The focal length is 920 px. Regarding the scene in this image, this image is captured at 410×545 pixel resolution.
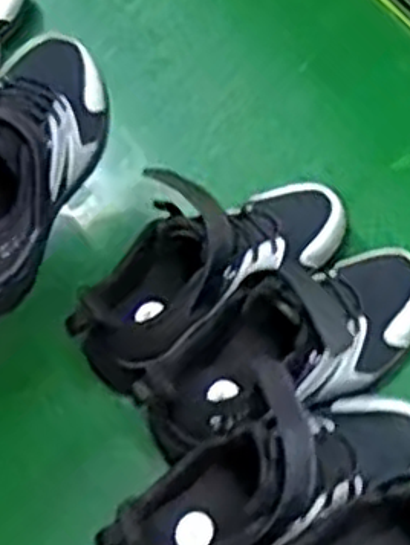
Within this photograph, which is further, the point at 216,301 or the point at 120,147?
the point at 120,147

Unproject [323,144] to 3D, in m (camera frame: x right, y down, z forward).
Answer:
(0.104, -0.113, 0.796)

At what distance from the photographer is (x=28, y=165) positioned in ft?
1.945

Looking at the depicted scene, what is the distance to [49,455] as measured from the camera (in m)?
0.708

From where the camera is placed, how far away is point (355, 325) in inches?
25.42

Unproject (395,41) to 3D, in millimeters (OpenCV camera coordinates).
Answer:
(177, -214, 824)

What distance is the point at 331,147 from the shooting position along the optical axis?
79.5 centimetres

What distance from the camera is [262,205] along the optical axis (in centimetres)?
70.5

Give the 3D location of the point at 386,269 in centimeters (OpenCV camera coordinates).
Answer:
(13.4, -0.2, 67.3)

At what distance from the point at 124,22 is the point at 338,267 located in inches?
14.69

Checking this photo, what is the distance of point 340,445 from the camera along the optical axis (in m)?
0.607

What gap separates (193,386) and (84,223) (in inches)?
7.75

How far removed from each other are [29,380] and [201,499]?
0.184 metres

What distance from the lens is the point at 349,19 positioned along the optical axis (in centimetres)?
85.2

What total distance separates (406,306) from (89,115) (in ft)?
0.890

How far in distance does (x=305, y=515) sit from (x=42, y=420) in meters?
0.238

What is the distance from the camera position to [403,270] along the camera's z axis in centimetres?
67.3

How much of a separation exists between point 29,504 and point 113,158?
294 millimetres

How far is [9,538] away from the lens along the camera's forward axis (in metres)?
0.676
